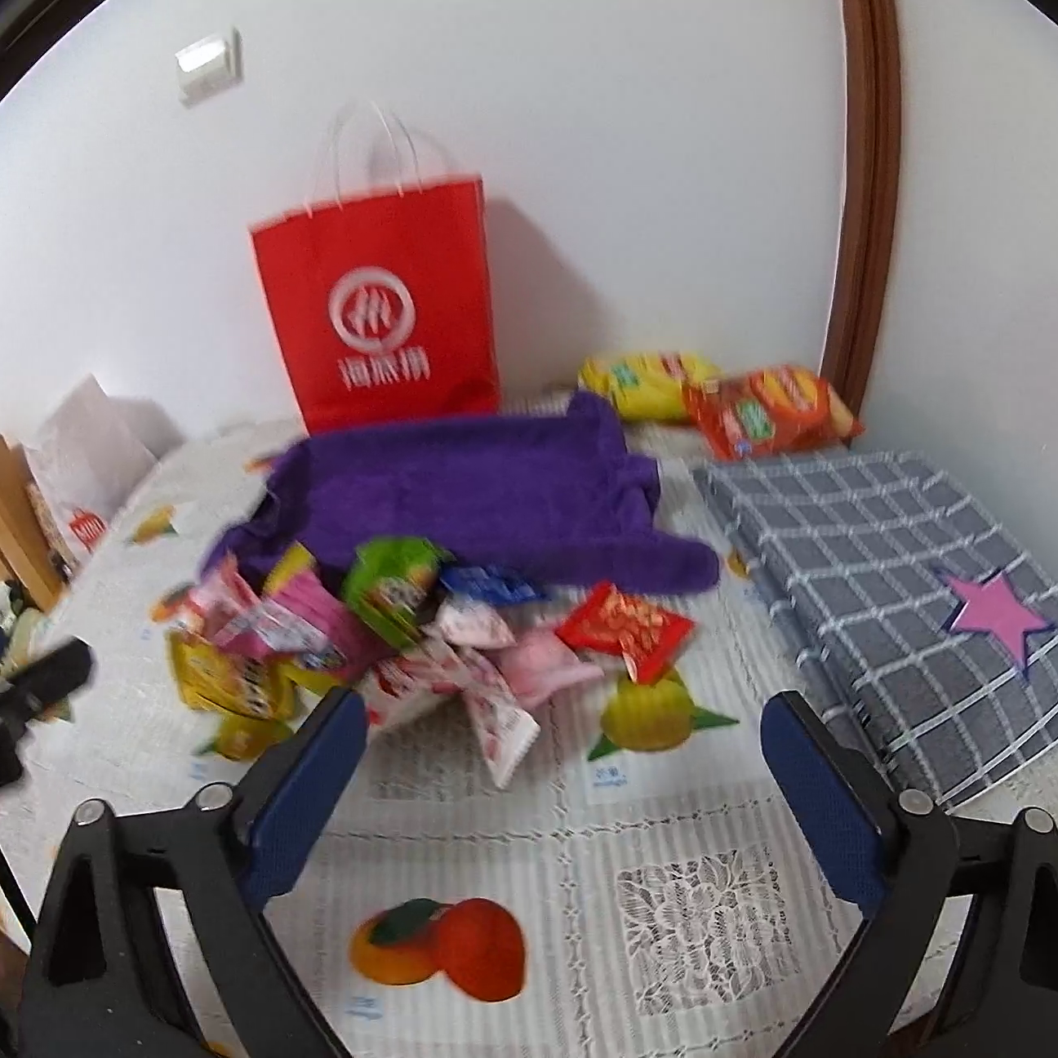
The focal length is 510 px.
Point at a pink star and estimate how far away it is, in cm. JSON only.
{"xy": [991, 606], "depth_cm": 27.1}
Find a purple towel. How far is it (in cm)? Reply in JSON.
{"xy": [551, 500], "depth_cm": 42.3}
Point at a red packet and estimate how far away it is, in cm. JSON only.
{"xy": [633, 629], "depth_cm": 29.4}
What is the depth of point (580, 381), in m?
0.580
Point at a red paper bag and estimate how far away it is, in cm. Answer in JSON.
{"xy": [374, 286], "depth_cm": 40.8}
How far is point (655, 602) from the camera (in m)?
0.336
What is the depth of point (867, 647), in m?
0.255
